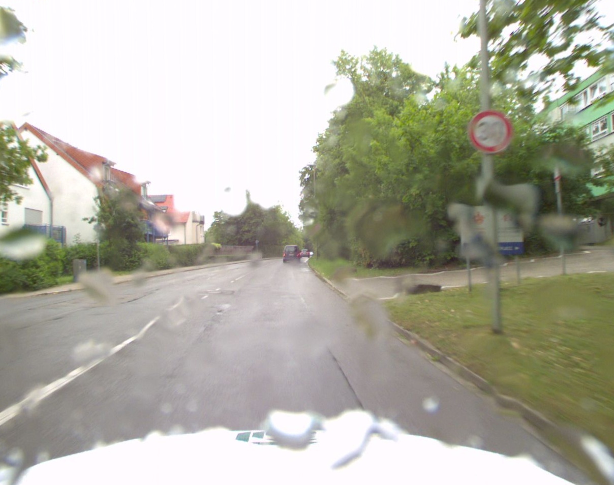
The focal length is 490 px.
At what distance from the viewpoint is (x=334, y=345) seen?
7.67m

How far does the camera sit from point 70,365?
6151 millimetres

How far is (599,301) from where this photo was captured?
9174mm

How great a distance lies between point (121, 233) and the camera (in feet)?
110

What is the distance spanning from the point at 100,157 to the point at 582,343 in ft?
125

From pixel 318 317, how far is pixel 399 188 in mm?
14053

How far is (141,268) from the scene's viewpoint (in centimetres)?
3371

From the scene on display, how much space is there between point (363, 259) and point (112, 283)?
12.6m

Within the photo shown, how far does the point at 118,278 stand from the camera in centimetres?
2689

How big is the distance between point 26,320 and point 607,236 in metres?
28.5

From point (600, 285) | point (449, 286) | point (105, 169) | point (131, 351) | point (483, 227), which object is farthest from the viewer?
point (105, 169)

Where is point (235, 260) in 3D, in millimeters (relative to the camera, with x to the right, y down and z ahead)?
(-9854, 2377, 65001)

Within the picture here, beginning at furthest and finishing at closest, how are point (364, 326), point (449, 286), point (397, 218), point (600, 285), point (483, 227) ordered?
point (397, 218) → point (449, 286) → point (483, 227) → point (600, 285) → point (364, 326)

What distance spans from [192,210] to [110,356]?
215ft

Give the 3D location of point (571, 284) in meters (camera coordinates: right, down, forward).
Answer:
(6.07, 0.96, 11.99)

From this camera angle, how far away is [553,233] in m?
22.3

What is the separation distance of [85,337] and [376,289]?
10.6 metres

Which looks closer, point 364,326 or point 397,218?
point 364,326

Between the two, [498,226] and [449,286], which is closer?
[498,226]

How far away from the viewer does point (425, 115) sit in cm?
710

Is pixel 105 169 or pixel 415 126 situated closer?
pixel 415 126

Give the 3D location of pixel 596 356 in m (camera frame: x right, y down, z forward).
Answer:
(3.14, 1.23, 5.68)

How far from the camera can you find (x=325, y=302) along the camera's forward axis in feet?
45.9
